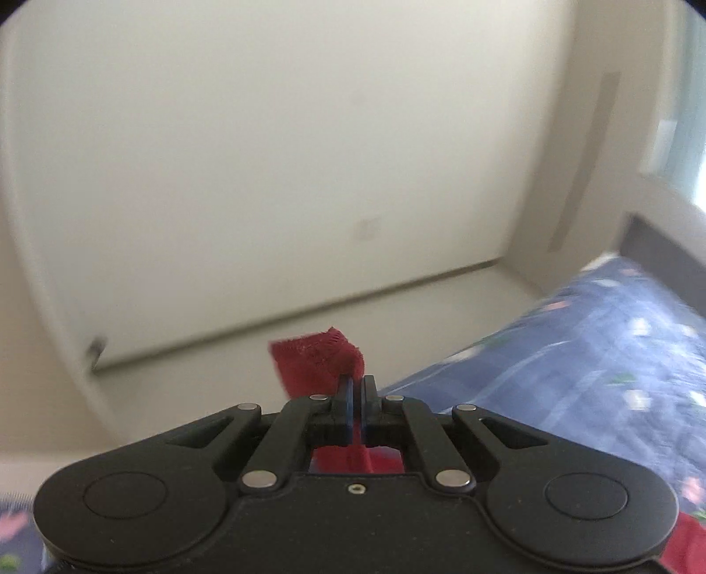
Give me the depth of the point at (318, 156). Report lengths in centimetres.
83.6
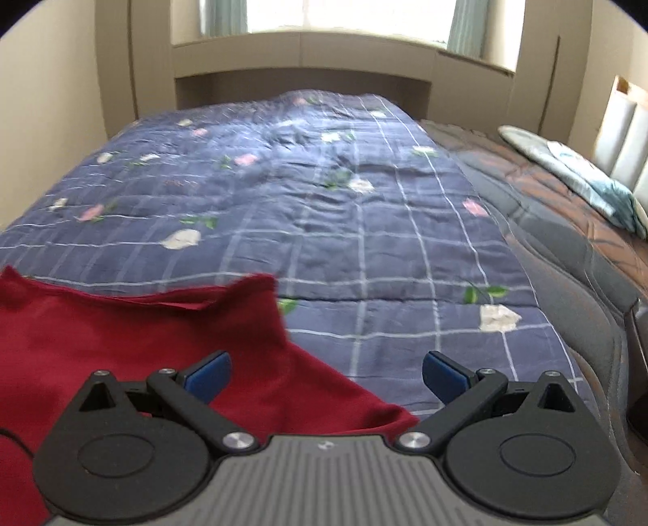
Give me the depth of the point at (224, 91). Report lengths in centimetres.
154.8
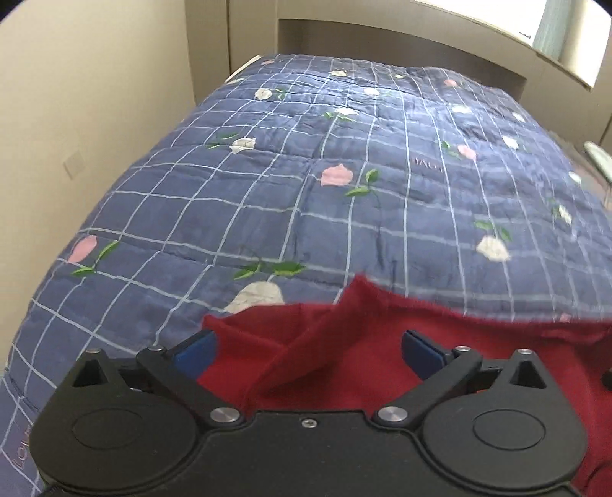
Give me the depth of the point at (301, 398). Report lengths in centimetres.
17.8
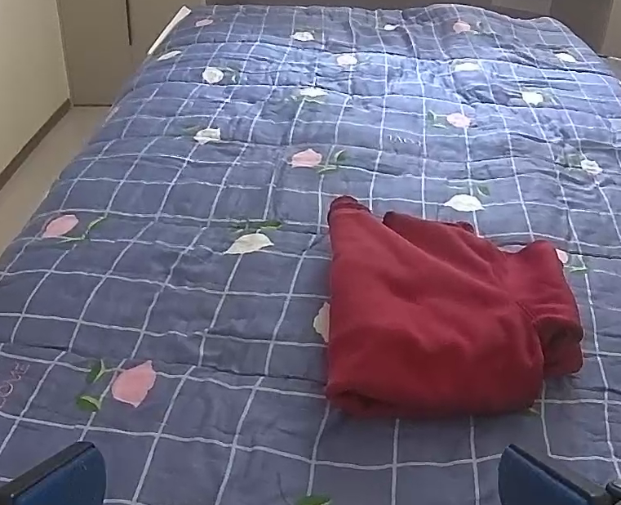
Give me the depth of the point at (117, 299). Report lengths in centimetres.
61.0
